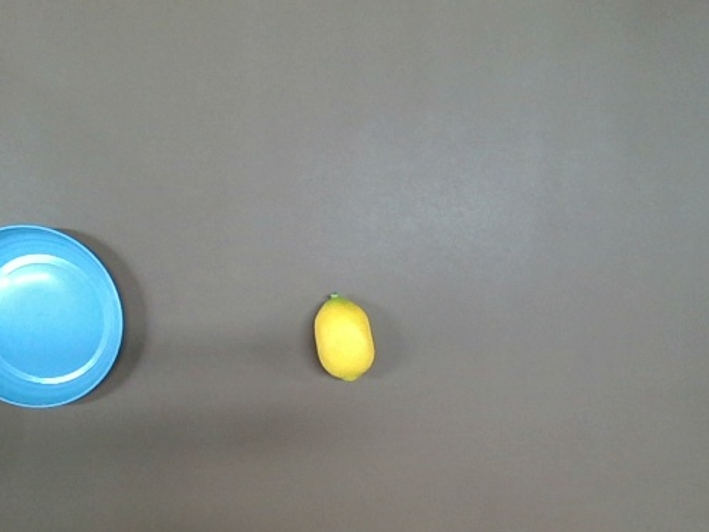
Query: Compared with the yellow lemon, is the blue plate at 30,304 the object that calls for a wider grip from the robot hand?
Result: yes
Query: Two boxes are each made to snugly fit one item, the blue plate at 30,304 or the yellow lemon. Which box is made for the yellow lemon, the smaller box or the bigger box?
Result: the smaller box
